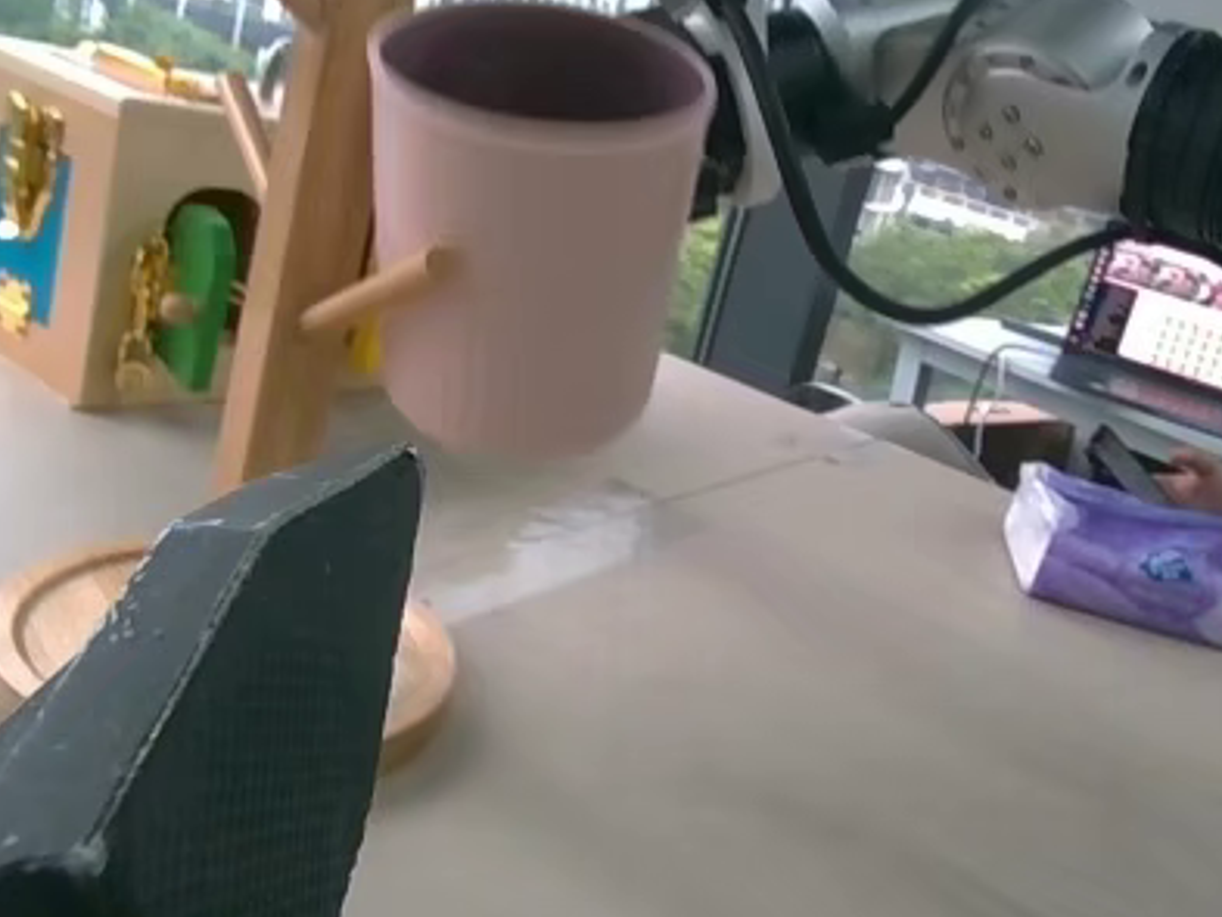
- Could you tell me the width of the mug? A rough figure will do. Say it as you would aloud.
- Three inches.
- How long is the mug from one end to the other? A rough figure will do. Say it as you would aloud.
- Four inches.
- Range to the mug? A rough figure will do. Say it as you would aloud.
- Ten inches.
